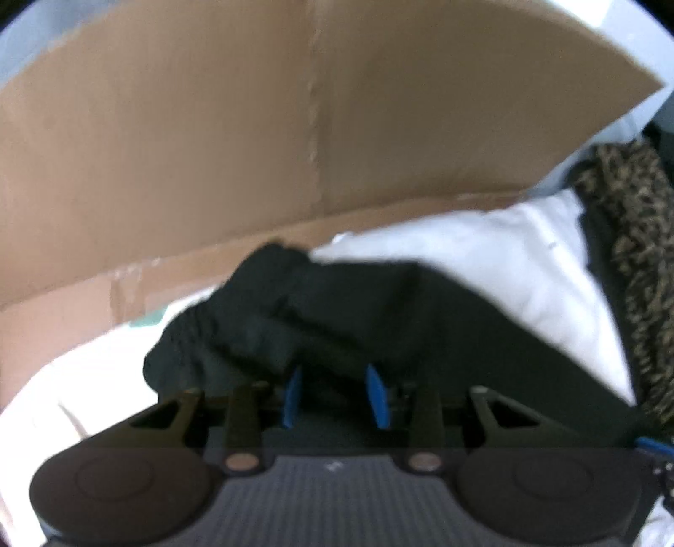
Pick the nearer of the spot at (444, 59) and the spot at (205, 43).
The spot at (205, 43)

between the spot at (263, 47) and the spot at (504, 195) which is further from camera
The spot at (504, 195)

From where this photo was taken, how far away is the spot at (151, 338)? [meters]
0.228 metres

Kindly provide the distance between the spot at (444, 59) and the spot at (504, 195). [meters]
0.188 metres

